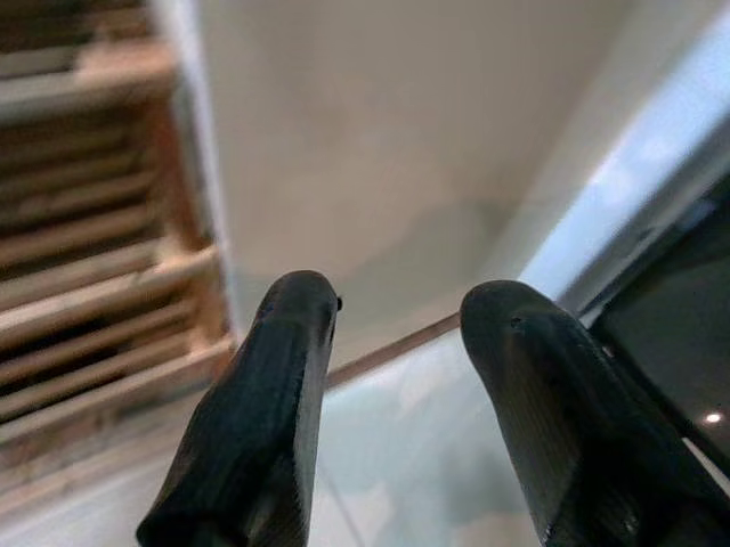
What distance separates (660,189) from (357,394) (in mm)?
575

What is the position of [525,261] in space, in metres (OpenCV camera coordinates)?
(0.283, -0.011, 0.808)

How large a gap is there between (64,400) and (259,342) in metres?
0.66

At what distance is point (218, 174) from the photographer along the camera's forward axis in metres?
0.32

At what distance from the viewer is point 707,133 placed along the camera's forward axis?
1.765ft

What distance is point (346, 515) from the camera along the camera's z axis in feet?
2.41

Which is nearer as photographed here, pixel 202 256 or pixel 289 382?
pixel 289 382

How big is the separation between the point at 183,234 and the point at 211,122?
0.15 meters

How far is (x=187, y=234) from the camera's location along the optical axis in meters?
0.40

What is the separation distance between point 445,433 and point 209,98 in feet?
2.37

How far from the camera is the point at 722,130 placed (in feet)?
1.74

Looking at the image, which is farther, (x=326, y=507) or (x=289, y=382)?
(x=326, y=507)

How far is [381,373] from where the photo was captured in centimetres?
86.6

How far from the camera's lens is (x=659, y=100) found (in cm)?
55.8

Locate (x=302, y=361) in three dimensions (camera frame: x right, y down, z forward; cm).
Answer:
(-0.9, 1.3, 6.5)

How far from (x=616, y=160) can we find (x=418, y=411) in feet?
1.72

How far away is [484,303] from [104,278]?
0.43 m

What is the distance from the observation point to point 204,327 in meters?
0.55

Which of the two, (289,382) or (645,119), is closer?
(289,382)

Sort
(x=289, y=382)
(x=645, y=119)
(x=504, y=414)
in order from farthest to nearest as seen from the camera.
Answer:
1. (x=645, y=119)
2. (x=504, y=414)
3. (x=289, y=382)

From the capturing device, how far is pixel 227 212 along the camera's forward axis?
1.157 feet

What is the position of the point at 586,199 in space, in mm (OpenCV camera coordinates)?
(334, -102, 689)

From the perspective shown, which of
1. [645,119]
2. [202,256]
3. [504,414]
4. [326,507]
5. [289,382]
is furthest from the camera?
[326,507]
